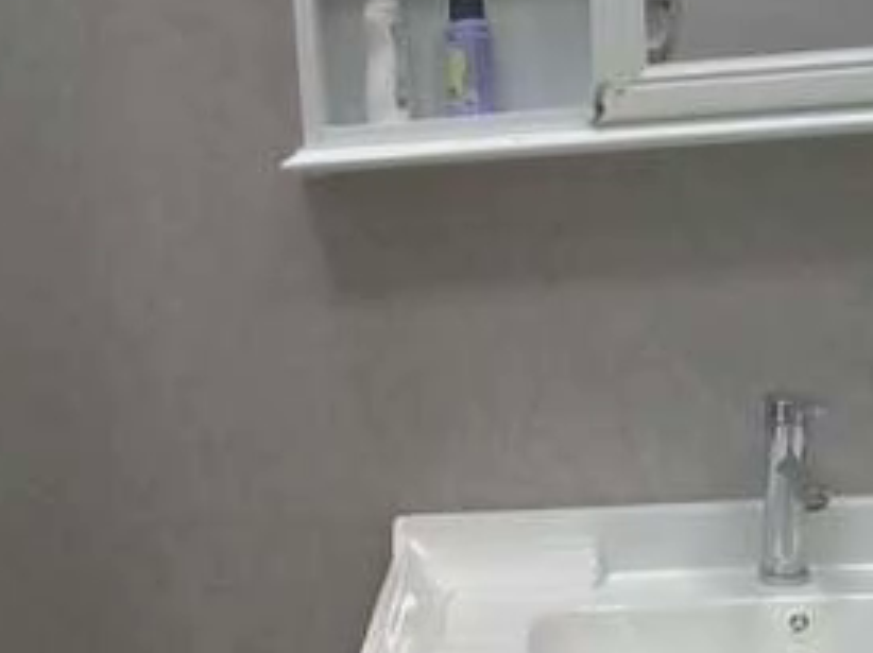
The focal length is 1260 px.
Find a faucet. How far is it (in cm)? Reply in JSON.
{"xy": [791, 498], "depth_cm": 118.8}
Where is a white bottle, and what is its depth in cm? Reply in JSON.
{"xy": [387, 68], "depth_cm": 116.2}
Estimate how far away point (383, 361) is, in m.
1.272
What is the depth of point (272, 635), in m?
1.341
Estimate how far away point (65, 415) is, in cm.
131.7
